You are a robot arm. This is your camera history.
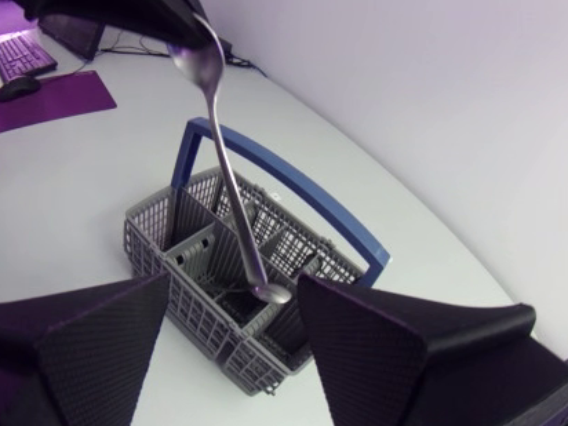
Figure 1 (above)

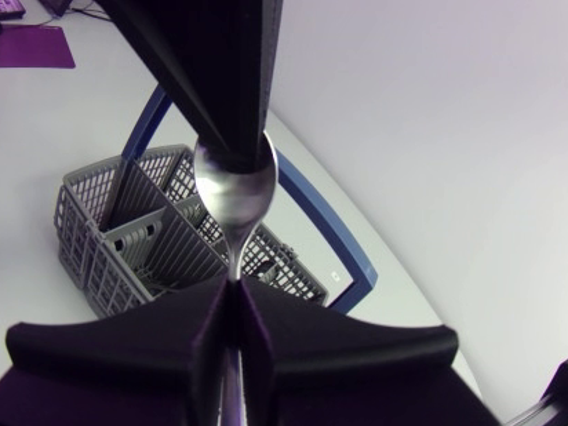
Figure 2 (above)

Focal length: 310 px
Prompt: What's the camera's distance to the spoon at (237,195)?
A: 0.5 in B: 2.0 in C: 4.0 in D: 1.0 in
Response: C

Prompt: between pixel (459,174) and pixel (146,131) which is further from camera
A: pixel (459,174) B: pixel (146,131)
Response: A

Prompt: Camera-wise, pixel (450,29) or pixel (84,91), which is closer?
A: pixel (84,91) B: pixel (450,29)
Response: A

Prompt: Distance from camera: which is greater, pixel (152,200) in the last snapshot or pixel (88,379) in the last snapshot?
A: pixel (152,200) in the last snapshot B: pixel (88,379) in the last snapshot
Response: A

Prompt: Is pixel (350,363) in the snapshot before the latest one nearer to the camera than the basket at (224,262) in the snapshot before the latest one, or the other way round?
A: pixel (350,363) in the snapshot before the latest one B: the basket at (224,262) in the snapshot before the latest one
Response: A

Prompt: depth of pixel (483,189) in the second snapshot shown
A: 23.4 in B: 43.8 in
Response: A

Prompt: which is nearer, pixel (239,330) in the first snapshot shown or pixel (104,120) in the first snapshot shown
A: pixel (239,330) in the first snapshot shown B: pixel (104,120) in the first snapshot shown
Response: A

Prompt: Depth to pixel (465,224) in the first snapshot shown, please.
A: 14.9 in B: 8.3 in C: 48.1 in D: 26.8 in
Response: D

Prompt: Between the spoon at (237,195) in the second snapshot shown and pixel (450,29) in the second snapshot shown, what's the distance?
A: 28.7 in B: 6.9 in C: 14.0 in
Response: A

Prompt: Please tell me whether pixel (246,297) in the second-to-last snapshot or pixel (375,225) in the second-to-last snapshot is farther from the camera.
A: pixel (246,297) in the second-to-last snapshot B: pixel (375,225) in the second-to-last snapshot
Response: B

